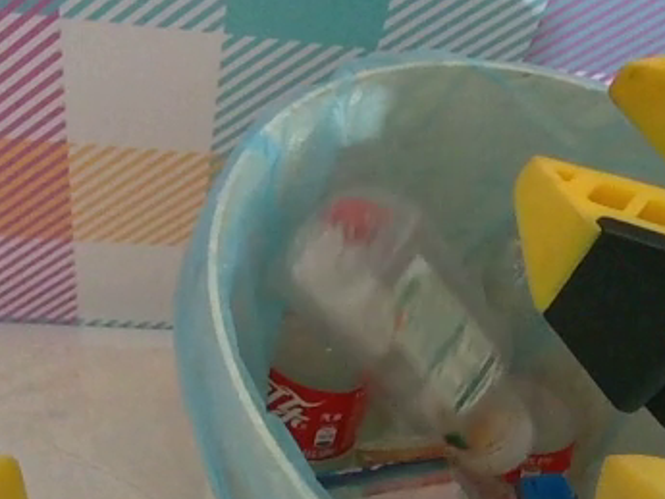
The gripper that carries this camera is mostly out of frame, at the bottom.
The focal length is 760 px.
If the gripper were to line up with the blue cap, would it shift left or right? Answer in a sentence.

To grasp the blue cap, the jaws have to slide right.

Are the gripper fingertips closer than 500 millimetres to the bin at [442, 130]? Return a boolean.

True

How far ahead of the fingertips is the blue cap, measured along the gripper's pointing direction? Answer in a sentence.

Along the gripper's pointing direction, the blue cap lies ahead of the fingertips by 186 millimetres.

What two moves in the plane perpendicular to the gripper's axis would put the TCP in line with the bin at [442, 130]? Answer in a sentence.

Aligning the claw with the bin at [442, 130] in the tool frame takes 67 millimetres right and 54 millimetres down.

